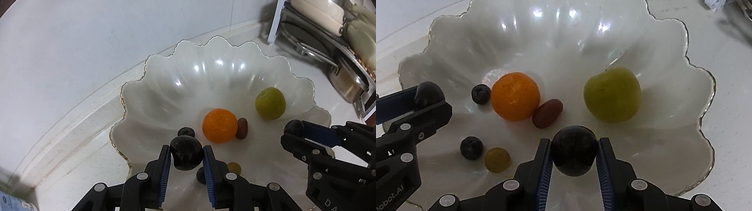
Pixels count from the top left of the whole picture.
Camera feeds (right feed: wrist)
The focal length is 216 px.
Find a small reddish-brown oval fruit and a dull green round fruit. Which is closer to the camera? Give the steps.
Small reddish-brown oval fruit: pixel (546, 112), depth ≈ 18.9 cm
Dull green round fruit: pixel (611, 94), depth ≈ 16.6 cm
Depths: 16.6 < 18.9
Closer to the camera: dull green round fruit
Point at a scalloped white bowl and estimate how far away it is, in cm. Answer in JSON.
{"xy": [557, 14], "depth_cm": 23.9}
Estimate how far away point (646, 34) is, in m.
0.200
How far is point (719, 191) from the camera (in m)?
0.155
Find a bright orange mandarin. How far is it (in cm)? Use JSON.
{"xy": [514, 95], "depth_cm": 17.9}
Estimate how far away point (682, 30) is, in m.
0.171
